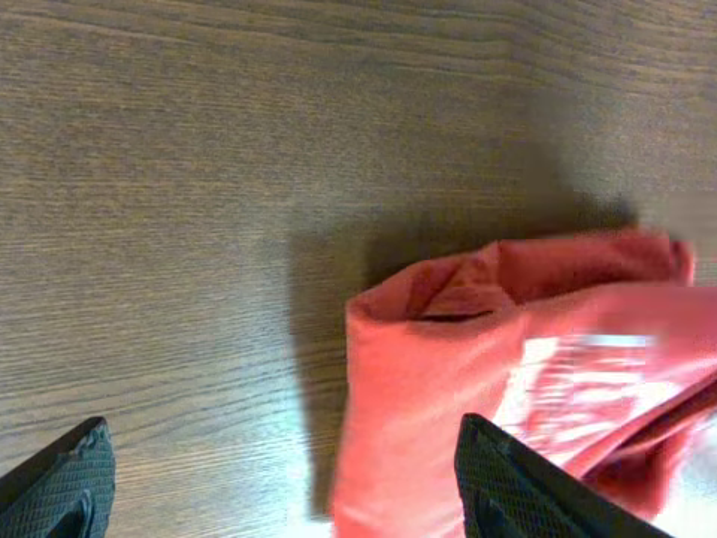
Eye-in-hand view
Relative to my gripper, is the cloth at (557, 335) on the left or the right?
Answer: Right
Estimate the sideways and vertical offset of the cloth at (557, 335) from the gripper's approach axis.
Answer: 12.7 centimetres to the right, 5.5 centimetres down
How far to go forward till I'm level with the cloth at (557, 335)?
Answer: Around 11.9 centimetres
